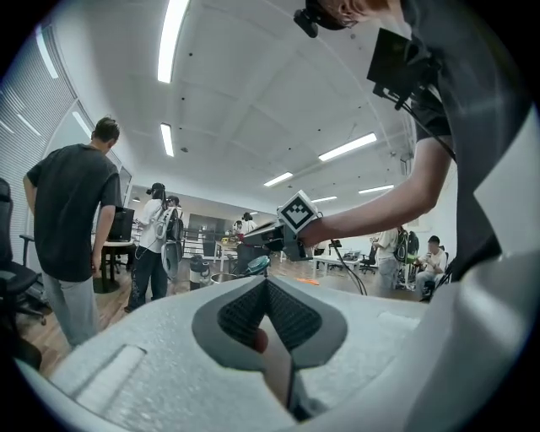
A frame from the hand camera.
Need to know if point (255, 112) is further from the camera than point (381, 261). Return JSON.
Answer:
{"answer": true}
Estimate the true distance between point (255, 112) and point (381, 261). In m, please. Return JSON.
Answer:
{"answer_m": 3.71}
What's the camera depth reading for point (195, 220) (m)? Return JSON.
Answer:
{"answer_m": 4.61}
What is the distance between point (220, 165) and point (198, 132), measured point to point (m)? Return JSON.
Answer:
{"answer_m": 1.61}
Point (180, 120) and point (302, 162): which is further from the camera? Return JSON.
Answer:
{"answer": "point (302, 162)"}
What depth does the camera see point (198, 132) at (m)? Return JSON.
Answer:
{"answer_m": 3.02}
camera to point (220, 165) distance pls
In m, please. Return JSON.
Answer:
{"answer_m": 4.54}
